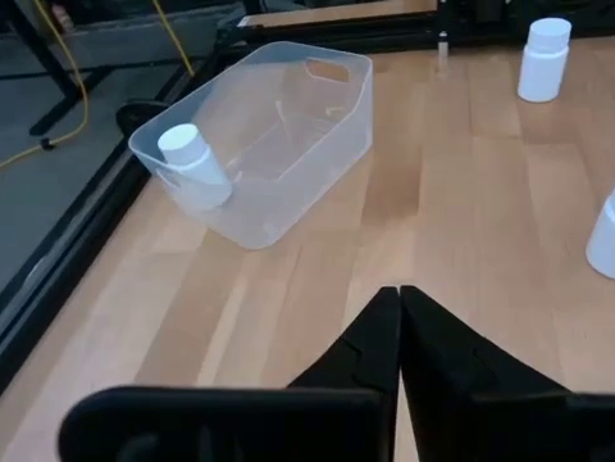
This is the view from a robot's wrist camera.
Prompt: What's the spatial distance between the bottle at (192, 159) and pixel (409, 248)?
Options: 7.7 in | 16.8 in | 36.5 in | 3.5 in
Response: 7.7 in

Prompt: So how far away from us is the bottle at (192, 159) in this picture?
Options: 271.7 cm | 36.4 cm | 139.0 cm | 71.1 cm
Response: 36.4 cm

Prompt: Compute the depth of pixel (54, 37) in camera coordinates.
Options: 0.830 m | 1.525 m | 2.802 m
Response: 2.802 m

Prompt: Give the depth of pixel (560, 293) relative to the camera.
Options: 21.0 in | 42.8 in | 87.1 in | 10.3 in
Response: 10.3 in

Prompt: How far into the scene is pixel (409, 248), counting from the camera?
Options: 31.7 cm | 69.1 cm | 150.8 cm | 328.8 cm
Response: 31.7 cm

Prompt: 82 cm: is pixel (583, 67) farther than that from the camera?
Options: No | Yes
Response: No

